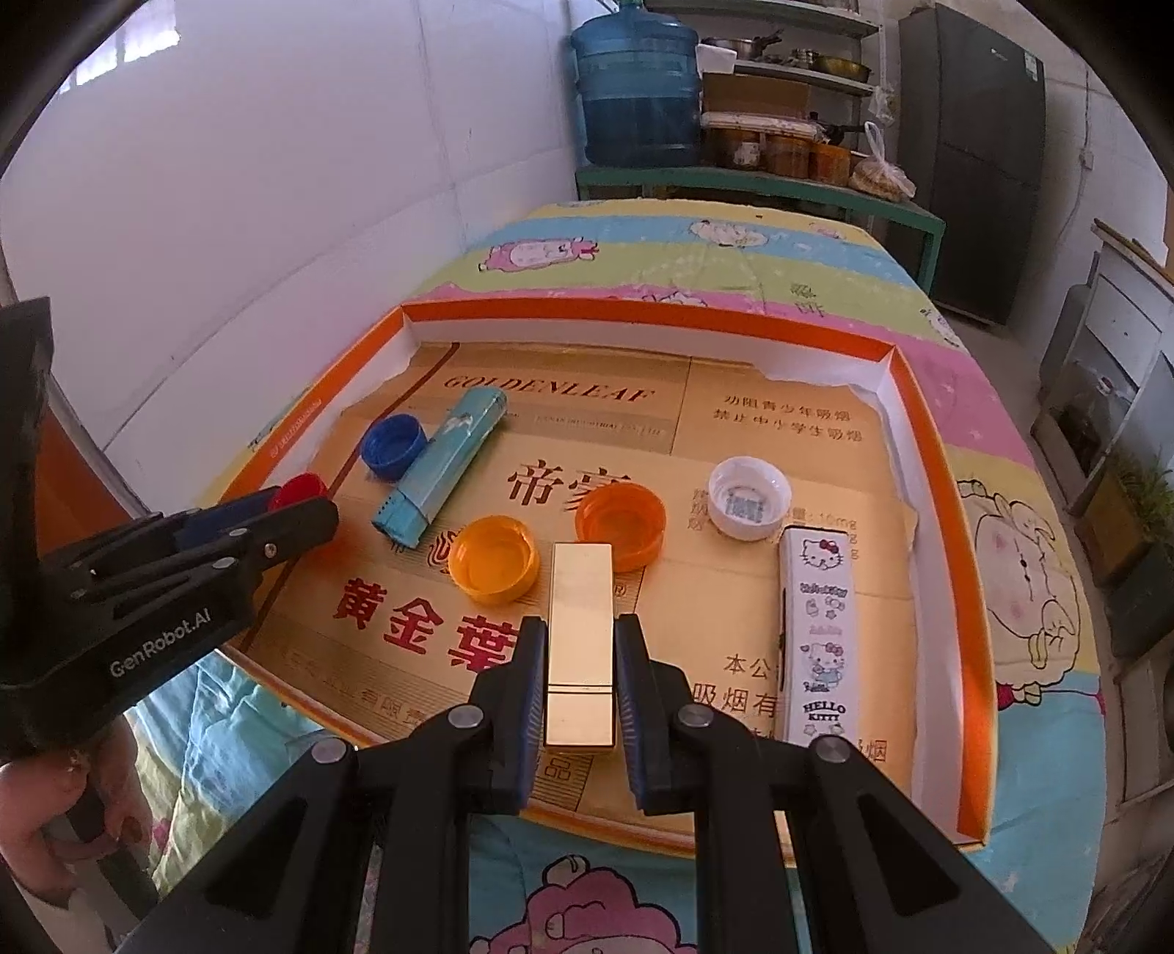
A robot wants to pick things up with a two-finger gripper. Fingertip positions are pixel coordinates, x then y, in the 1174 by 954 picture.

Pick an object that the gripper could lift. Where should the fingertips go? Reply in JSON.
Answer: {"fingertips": [[417, 624], [564, 502]]}

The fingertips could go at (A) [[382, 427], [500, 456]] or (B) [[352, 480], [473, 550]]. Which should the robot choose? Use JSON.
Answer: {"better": "A", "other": "blocked"}

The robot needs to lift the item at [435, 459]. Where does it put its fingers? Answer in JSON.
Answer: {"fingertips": [[346, 545], [430, 409]]}

